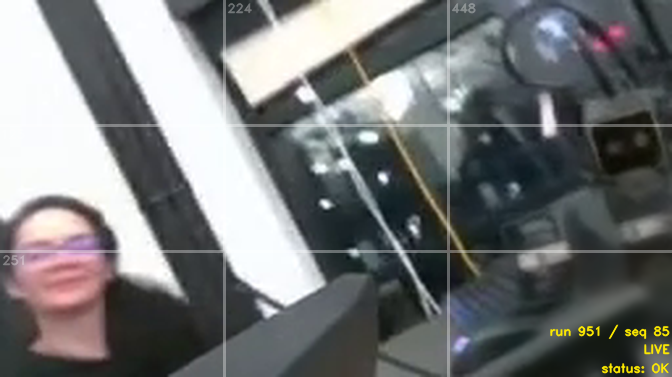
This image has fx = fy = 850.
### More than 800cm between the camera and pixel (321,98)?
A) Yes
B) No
B

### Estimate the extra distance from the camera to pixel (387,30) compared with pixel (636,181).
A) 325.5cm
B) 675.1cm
A

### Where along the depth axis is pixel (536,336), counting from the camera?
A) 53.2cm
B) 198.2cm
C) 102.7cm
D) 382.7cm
C

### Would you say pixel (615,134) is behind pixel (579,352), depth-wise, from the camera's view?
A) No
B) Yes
A

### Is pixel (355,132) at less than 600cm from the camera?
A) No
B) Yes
B

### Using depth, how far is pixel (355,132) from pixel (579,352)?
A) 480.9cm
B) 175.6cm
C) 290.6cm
C

